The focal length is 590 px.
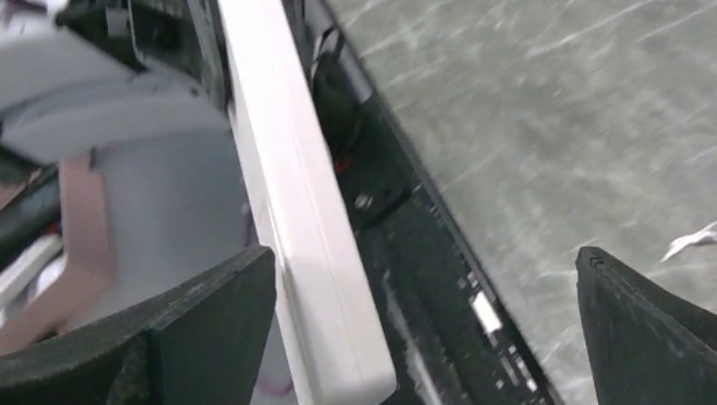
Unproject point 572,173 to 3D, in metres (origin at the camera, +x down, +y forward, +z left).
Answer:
(-0.020, 0.397, -0.150)

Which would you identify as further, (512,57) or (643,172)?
(512,57)

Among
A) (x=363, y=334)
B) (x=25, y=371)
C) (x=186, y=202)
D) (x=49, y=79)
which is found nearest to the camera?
(x=25, y=371)

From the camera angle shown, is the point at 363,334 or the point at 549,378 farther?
the point at 549,378

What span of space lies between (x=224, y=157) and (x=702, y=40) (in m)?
0.454

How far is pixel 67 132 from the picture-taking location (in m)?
0.501

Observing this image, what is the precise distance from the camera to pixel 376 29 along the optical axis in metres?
0.573

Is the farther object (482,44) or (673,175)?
(482,44)

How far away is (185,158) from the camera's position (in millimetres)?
670

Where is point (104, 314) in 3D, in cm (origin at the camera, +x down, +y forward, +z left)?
(11.4, 65.4, 25.7)

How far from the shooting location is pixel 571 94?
0.420m

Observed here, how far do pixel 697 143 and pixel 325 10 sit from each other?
1.346ft

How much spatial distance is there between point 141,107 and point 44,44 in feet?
0.272

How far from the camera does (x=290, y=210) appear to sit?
16.1 centimetres

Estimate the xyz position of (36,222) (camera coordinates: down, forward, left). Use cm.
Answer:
(2.2, 71.7, 35.4)

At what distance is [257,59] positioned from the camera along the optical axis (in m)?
0.182

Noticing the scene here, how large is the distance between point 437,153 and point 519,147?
72 millimetres

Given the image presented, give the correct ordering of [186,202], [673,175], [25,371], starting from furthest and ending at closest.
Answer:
1. [186,202]
2. [673,175]
3. [25,371]

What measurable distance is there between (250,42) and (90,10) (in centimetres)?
21.8

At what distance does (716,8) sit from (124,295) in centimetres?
59.7

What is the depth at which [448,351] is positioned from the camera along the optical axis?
40.7cm

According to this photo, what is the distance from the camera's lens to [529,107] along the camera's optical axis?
43.8 centimetres

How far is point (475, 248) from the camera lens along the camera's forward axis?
42.4 cm
